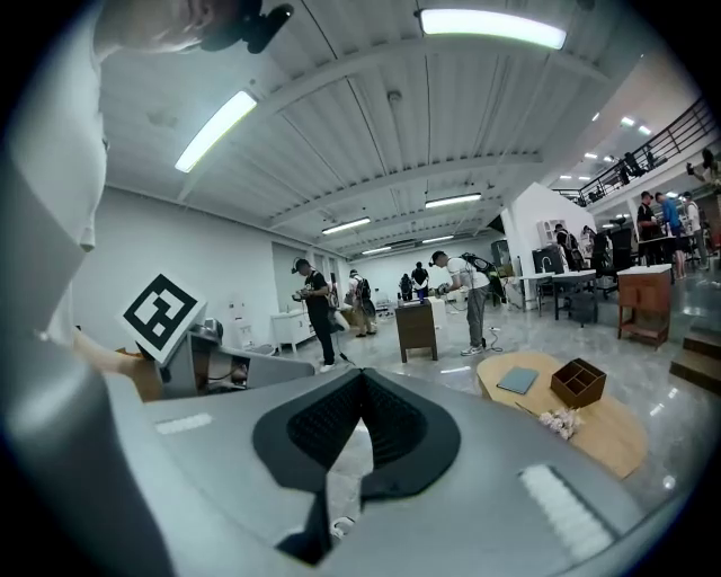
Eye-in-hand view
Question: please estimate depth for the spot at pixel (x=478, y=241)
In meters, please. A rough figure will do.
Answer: 4.67 m

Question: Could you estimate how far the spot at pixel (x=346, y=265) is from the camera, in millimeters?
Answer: 5103 mm

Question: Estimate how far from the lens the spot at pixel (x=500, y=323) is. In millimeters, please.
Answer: 2663 mm

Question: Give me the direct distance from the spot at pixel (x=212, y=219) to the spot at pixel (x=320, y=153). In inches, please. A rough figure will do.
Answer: 84 in

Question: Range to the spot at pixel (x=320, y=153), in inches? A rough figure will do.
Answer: 76 in

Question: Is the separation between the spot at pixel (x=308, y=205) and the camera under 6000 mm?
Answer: yes

